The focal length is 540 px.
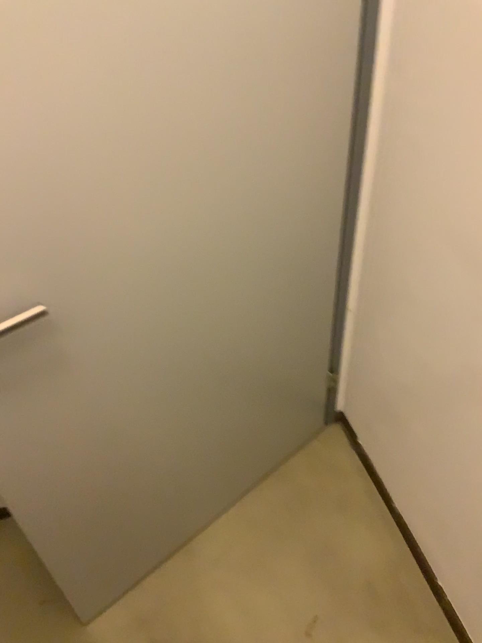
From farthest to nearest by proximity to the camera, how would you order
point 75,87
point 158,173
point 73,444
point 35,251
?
point 73,444 > point 158,173 > point 35,251 > point 75,87

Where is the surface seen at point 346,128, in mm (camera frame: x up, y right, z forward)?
(398, 227, 1146)

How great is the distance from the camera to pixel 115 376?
104cm

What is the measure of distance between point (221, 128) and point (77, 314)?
1.30 feet

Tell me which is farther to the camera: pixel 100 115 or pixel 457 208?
pixel 457 208

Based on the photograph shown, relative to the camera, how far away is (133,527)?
1328mm

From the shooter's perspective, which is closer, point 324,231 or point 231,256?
point 231,256

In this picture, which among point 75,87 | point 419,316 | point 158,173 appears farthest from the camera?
point 419,316

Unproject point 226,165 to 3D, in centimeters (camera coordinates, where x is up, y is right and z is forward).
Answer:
(27, -3, 96)

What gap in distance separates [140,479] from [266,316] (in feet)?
1.58

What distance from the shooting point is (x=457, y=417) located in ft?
3.64

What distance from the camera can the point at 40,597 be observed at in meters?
1.46

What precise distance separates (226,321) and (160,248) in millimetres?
286

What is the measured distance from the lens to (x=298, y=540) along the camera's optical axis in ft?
5.05

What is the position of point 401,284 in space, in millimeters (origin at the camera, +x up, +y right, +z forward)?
(69, 361, 1199)

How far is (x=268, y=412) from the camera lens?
4.99 feet

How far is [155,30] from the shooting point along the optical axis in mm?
747

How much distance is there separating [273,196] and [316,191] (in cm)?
14

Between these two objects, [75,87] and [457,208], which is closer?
[75,87]

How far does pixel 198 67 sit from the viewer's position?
0.83 m

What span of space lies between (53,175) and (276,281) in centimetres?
61

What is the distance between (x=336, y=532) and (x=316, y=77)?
1.21 meters

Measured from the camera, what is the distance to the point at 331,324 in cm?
152
